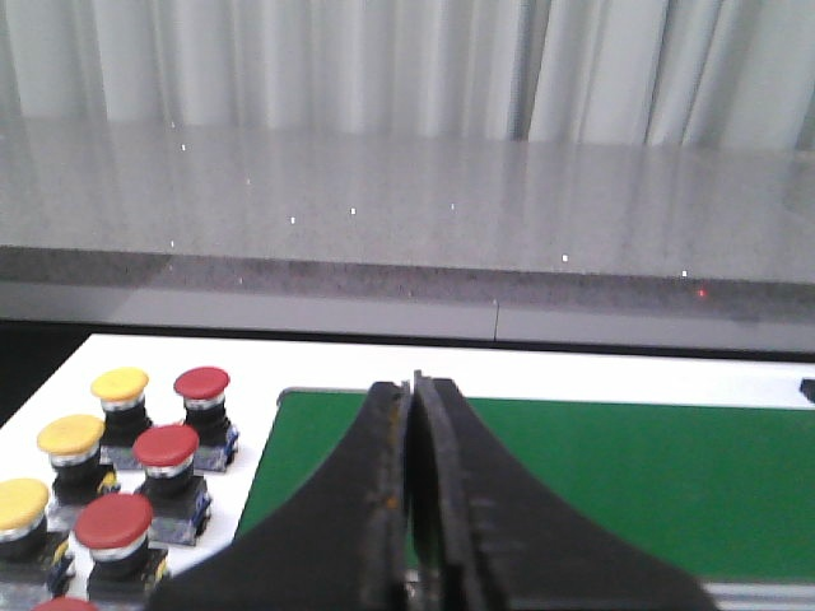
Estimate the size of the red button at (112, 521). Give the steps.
Real span ≈ 3.6 cm
Opposite edges: (77, 521), (149, 521)
Span in the image = 149 − 77 = 72 px
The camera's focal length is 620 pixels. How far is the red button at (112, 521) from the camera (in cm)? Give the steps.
Depth = focal length × real span / span in the image = 620 × 3.6 / 72 = 31.0 cm
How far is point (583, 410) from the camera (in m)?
0.440
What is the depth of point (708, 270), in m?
0.603
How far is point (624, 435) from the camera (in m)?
0.417
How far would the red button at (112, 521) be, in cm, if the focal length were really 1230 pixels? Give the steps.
Depth = focal length × real span / span in the image = 1230 × 3.6 / 72 = 61.5 cm
